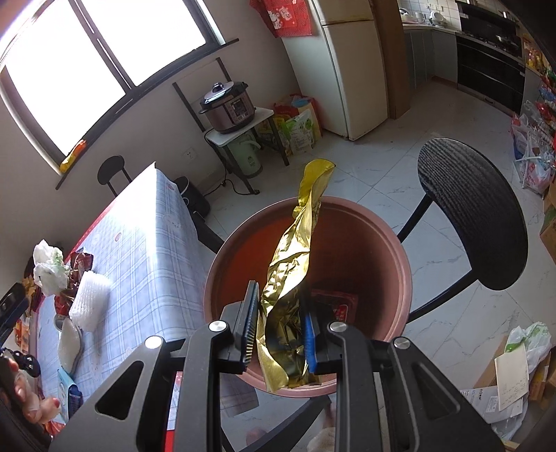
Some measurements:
| the brown bin near column 393, row 278 depth (from camera) | 8.8 inches |
| depth order the spot at pixel column 292, row 380 vs the spot at pixel column 224, row 208 - farther | the spot at pixel column 224, row 208 |
| the spot at pixel column 179, row 176–the brown bin near column 393, row 278 distance | 61.6 inches |
| depth at the gold wrapper near column 292, row 271 | 4.2 inches |
| farther from viewpoint the spot at pixel column 338, row 282 vs the spot at pixel column 179, row 176 | the spot at pixel column 179, row 176 |
